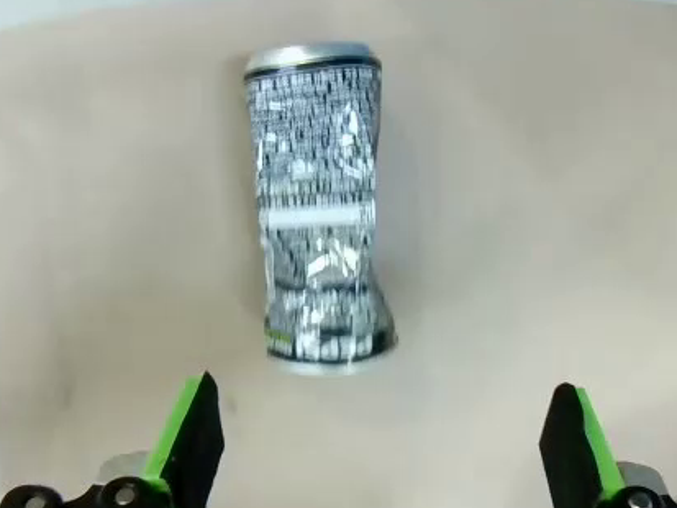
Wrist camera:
To fit around the can, the fingers should spread 4.1 centimeters.
In the real world, the longest dimension of the can is about 11.1 centimeters.
In this image, the depth of the can is roughly 19.4 centimeters.
